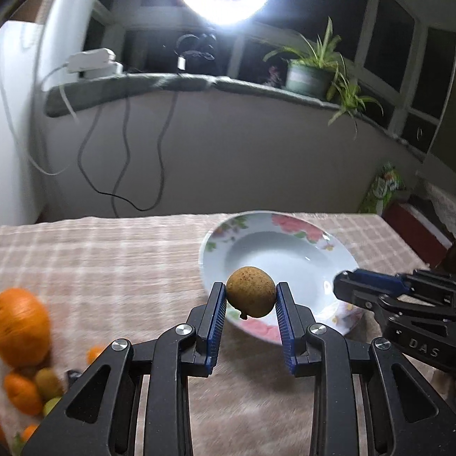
Prompt: Sorting by position in the frame with the highest in the image listed first, which of the small brown fruit at (x=250, y=288) or the potted plant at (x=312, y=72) comes first?
[A] the small brown fruit
[B] the potted plant
Response: B

Prompt: For a narrow frame that holds only half the photo, left or right, which half should go in so the potted plant is included?
[A] left
[B] right
Response: B

Prompt: To group a napkin with the potted plant, which side of the photo, right or left, should it be placed on?
[A] right
[B] left
Response: A

